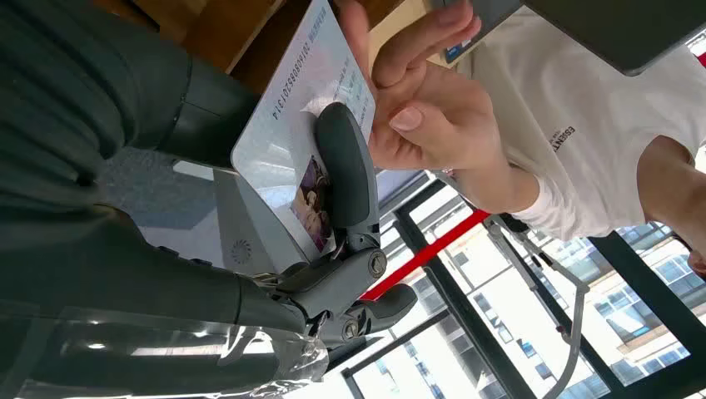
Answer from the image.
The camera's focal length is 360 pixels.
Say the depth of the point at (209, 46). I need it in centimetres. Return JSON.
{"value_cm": 22.9}
